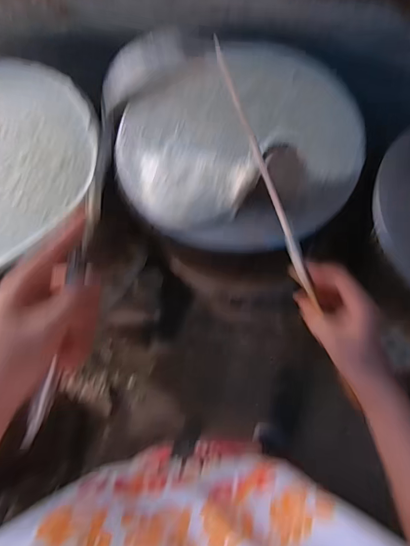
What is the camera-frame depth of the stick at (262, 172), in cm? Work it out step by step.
Opposite edges: (214, 36), (316, 308)
Actual span across the view ≈ 33.7 cm
Apparent span = √((316 − 214)² + (308 − 36)²) = 290 px
Focal length ≈ 390 px
Depth = focal length × actual span ÷ apparent span = 390 × 33.7 ÷ 290 = 45.3 cm
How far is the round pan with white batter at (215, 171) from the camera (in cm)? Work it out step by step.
Opposite edges: (114, 144), (365, 144)
Actual span across the view ≈ 38.0 cm
Apparent span = 365 − 114 = 251 px
Depth = focal length × actual span ÷ apparent span = 390 × 38.0 ÷ 251 = 59.0 cm
